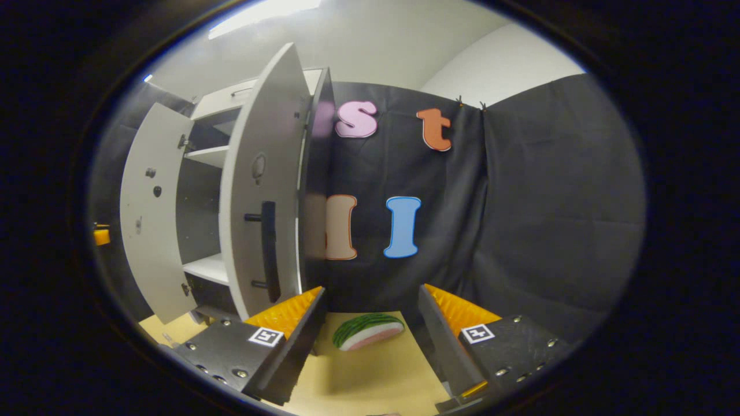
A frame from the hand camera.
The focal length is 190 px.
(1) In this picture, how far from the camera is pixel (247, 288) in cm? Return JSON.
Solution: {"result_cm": 18.7}
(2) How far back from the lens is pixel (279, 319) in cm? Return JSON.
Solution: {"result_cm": 8.7}
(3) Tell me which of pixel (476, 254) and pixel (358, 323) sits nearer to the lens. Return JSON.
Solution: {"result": "pixel (358, 323)"}
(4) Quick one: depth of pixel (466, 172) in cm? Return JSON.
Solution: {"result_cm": 84.5}
